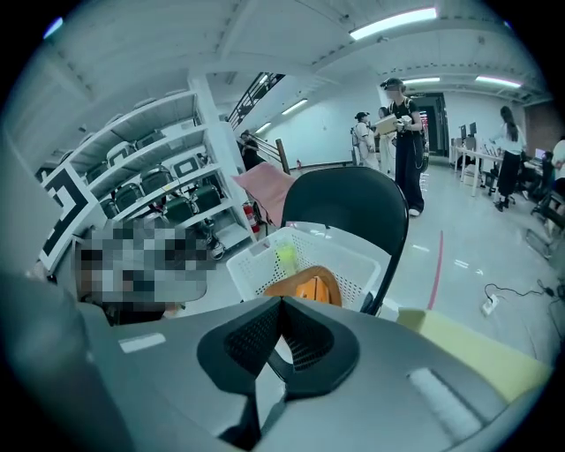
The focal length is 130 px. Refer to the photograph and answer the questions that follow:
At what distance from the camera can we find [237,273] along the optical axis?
400 mm

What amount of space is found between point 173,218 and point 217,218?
0.987m

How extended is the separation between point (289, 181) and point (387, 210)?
78.9cm

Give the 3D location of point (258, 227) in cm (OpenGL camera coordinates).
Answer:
(-36.0, 4.2, -191.8)

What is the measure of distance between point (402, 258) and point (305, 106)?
5.134 meters

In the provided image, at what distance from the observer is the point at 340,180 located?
1.158 ft

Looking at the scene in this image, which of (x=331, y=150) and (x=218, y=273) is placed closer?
(x=218, y=273)

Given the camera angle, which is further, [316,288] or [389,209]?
[316,288]

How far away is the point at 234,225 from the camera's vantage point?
191.1cm

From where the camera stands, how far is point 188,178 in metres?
1.048

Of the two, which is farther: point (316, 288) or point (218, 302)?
point (218, 302)

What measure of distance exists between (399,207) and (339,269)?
21.8 centimetres

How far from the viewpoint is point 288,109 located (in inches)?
140.20

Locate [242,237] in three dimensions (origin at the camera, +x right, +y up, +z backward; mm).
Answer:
(-488, -93, -1562)

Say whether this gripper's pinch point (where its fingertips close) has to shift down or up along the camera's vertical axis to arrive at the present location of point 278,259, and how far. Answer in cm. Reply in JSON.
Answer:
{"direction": "down", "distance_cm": 5.7}

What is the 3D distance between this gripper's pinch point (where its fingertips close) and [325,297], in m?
0.292

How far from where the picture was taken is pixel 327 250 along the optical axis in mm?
358

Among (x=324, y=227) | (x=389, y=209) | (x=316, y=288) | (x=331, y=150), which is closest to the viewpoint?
(x=389, y=209)

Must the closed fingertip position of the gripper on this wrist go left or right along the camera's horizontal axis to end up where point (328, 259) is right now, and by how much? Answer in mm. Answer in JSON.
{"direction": "right", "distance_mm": 139}

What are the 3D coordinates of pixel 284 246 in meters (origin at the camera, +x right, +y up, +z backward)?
(0.006, -0.054, -0.434)

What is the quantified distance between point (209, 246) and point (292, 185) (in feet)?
4.243

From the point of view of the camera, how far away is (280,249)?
432 mm

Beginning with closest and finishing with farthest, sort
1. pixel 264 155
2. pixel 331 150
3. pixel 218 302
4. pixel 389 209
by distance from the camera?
pixel 389 209 < pixel 218 302 < pixel 331 150 < pixel 264 155

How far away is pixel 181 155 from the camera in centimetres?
101.5

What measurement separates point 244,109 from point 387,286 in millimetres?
6804

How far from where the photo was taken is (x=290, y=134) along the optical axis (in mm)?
4612

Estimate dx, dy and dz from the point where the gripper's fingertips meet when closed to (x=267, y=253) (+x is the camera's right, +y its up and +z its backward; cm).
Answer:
(-5.0, -3.1, -36.2)
